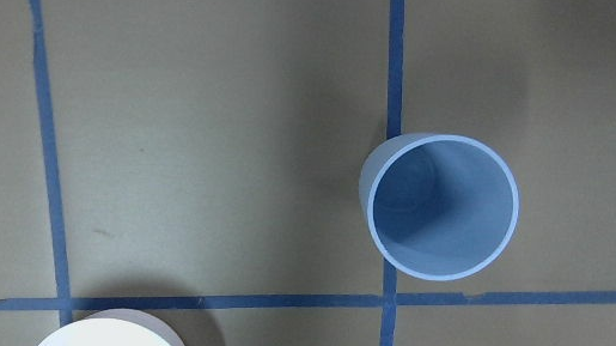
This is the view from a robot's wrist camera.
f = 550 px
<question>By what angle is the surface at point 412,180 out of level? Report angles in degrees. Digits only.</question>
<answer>3</answer>
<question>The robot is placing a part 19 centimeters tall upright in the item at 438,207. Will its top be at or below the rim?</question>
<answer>no</answer>
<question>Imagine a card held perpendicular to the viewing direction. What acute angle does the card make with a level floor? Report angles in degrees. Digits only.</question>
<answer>10</answer>
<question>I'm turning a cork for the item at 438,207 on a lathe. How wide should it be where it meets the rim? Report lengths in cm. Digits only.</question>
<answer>7</answer>
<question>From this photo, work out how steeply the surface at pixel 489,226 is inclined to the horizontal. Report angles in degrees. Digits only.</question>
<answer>82</answer>
